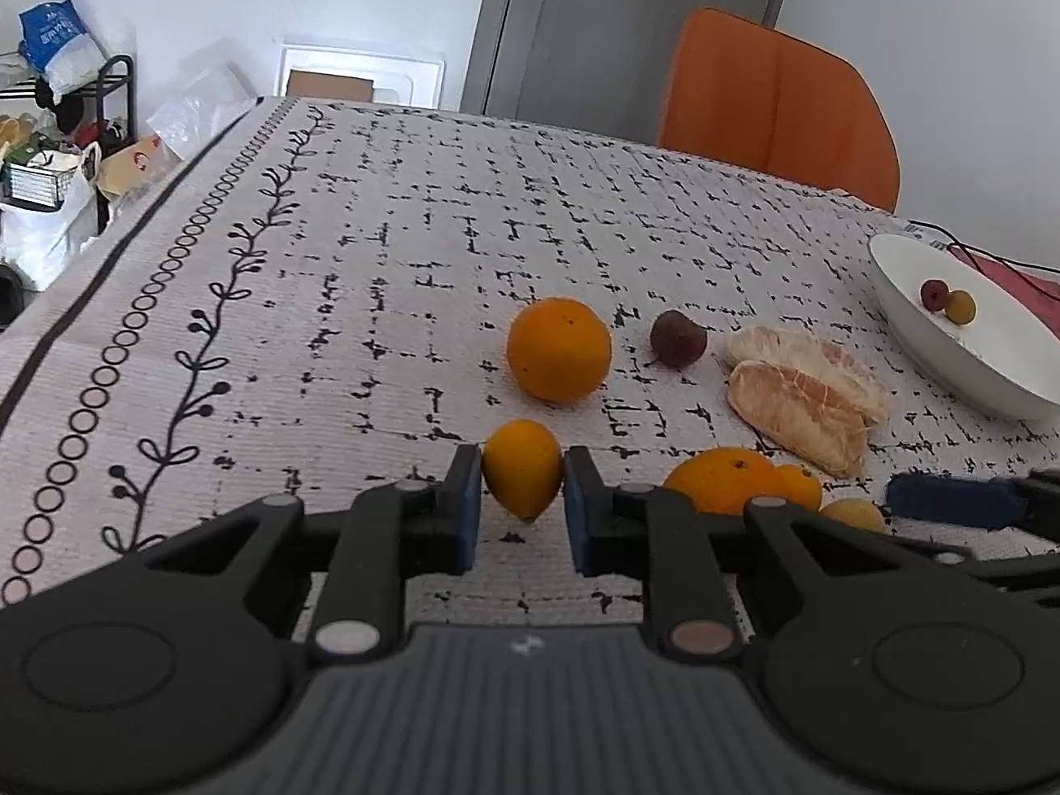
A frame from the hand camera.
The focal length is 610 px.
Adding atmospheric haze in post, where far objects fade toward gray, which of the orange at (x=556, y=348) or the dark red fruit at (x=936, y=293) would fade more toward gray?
the dark red fruit
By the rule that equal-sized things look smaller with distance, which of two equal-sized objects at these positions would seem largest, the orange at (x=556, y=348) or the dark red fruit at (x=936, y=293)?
the orange
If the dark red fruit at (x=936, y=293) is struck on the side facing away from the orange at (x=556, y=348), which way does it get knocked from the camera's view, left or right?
left
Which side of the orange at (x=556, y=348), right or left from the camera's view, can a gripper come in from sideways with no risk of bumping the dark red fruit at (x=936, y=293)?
left
